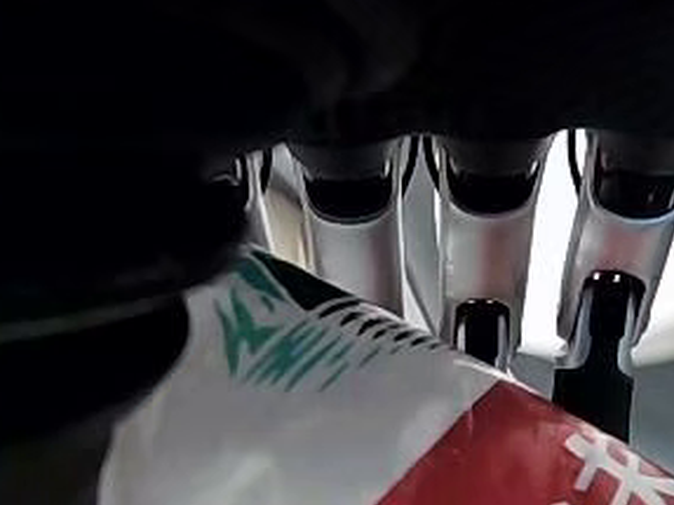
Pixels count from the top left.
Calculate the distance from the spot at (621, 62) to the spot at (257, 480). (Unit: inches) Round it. Approx. 2 inches.
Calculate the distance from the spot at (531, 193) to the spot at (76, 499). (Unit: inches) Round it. Approx. 4 inches.
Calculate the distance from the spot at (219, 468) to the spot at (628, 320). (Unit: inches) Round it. Approx. 3 inches.
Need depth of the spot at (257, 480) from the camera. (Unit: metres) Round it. Approx. 0.08 metres.
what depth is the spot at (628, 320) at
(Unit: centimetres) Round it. Approx. 13 centimetres.
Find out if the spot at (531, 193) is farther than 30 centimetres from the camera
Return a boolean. False
